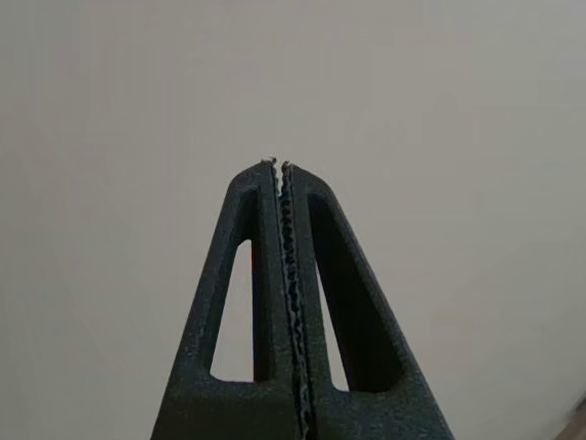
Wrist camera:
camera range to pixel (467, 280) = 65.0 cm
range pixel (401, 232) to the pale door near (211, 55) = 23.9 cm
depth of the pale door near (211, 55) = 47.4 cm
viewer distance to pixel (401, 232) = 60.3 cm
estimated depth of pixel (175, 62) = 47.7 cm
nearest pick (pixel (39, 87), pixel (98, 194)) = pixel (39, 87)
